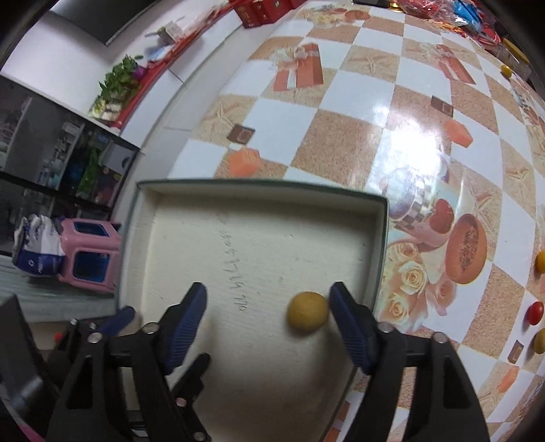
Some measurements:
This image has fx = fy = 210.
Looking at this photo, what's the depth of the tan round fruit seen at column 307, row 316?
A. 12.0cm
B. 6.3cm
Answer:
A. 12.0cm
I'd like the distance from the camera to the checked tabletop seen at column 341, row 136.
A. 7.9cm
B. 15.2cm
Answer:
B. 15.2cm
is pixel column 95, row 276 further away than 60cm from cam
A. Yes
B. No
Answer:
A. Yes
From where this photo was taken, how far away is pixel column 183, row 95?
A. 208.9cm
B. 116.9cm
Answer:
B. 116.9cm
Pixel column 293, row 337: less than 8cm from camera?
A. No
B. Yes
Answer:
A. No
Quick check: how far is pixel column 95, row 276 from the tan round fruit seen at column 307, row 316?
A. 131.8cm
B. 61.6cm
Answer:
A. 131.8cm
